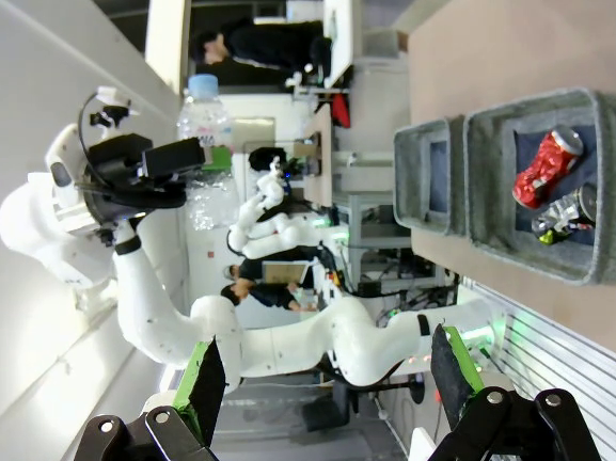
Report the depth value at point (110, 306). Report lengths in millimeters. In camera coordinates, point (110, 306) has a depth of 2839 mm.
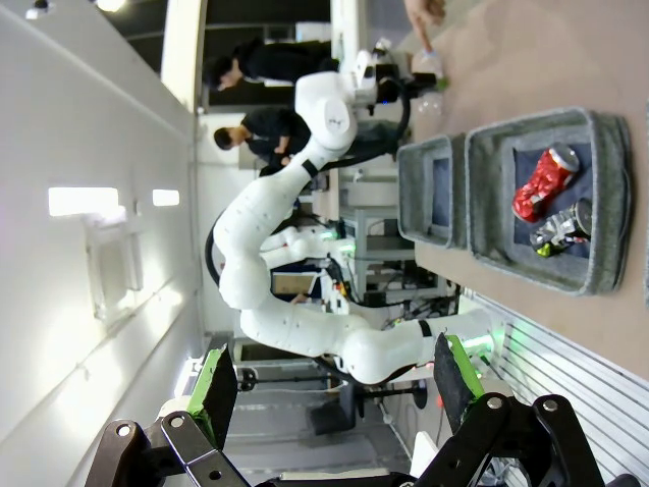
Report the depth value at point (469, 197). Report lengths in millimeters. In camera coordinates, point (469, 197) has a depth of 598 mm.
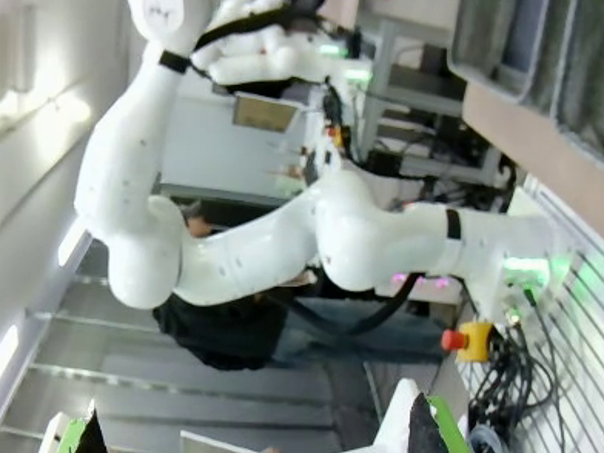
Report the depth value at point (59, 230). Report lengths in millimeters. In camera coordinates, point (59, 230) has a depth of 4172 mm.
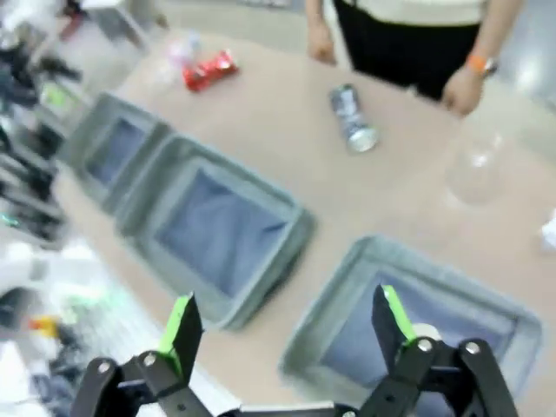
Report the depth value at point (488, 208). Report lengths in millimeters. In camera coordinates, point (488, 208) has a depth of 409 mm.
